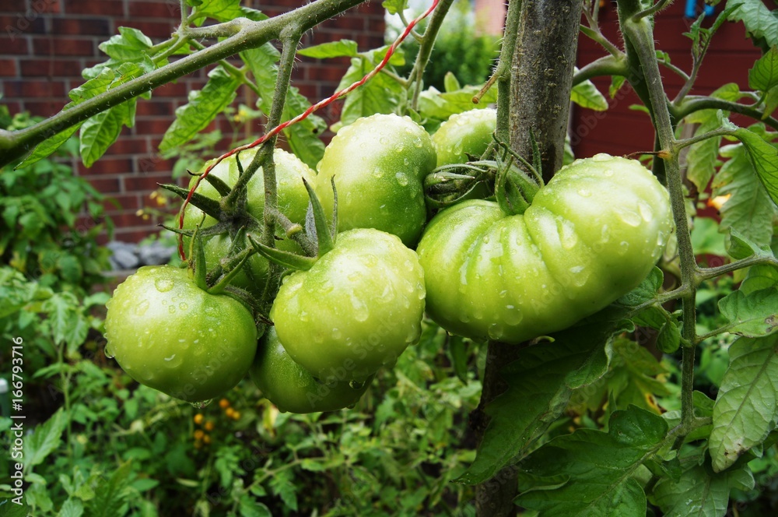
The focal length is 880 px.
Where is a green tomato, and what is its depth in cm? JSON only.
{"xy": [546, 252], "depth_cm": 33.6}
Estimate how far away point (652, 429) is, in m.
0.39
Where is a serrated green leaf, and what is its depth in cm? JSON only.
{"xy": [541, 391], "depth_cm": 37.9}
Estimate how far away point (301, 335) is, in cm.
33.4
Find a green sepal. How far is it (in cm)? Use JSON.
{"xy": [321, 220], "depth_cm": 34.1}
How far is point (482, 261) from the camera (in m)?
0.35
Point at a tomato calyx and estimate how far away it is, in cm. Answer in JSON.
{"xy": [309, 235], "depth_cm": 36.7}
